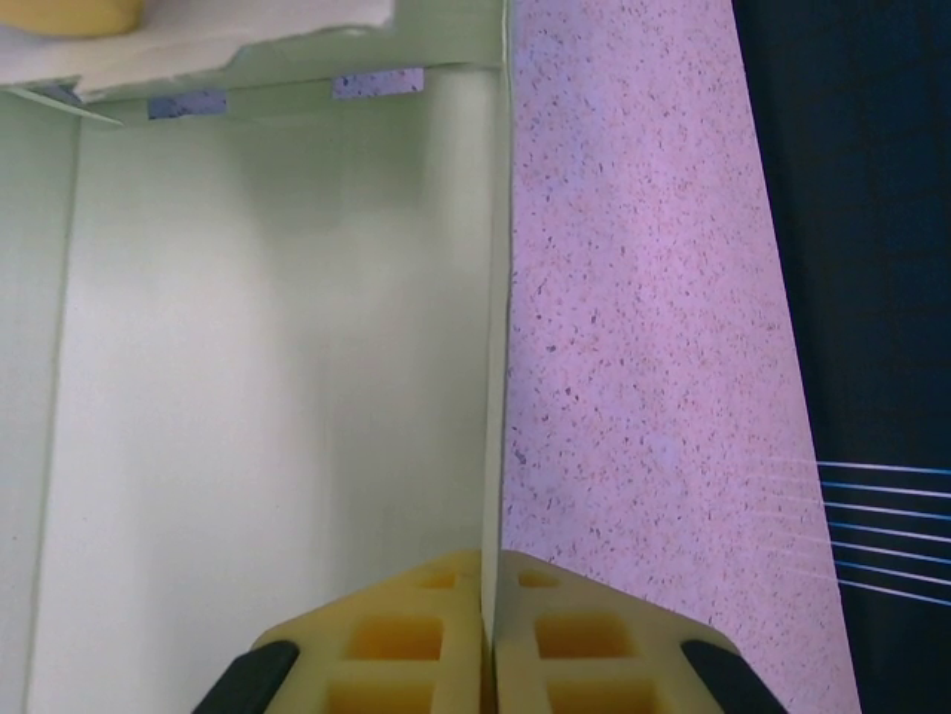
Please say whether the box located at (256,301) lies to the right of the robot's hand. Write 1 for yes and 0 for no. 0
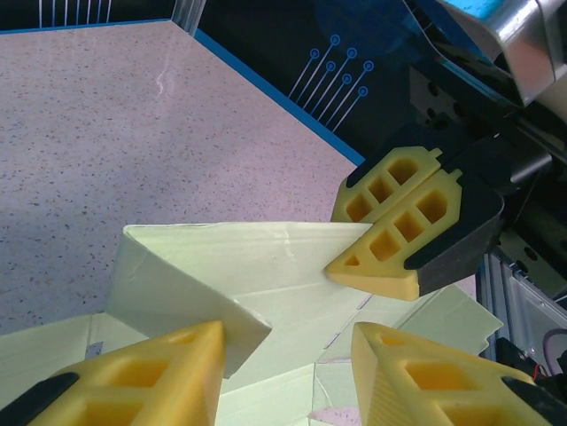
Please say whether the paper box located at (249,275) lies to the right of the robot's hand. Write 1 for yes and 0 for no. 0
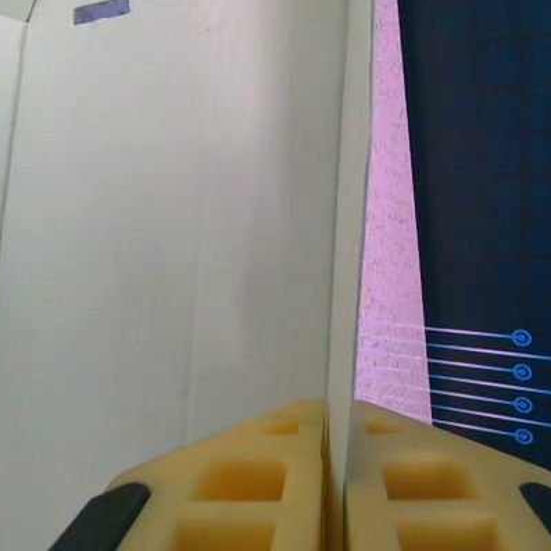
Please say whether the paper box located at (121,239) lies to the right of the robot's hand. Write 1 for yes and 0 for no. 0
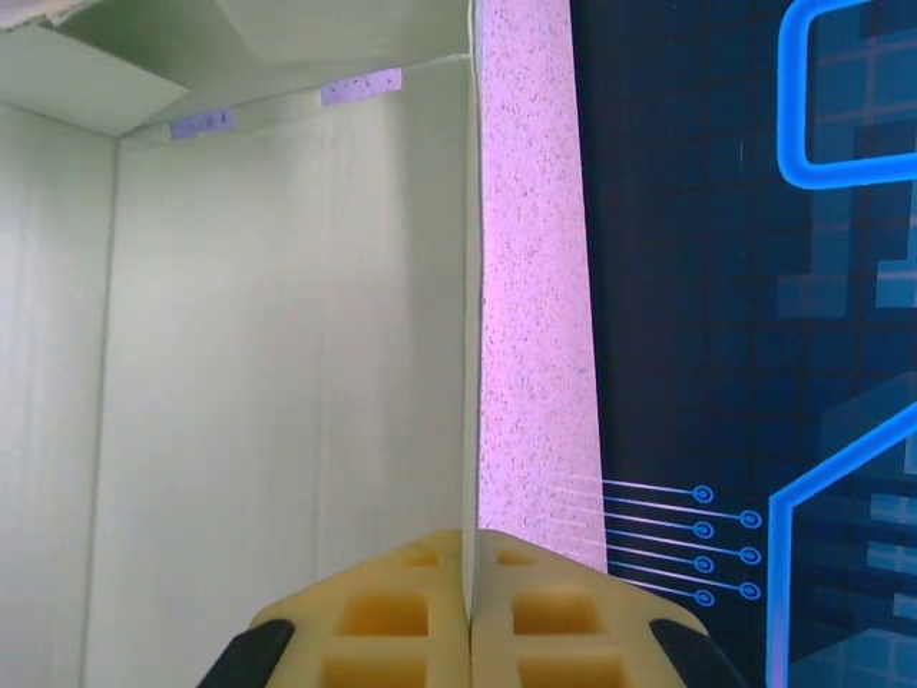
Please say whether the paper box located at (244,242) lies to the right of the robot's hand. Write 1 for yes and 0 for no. 0
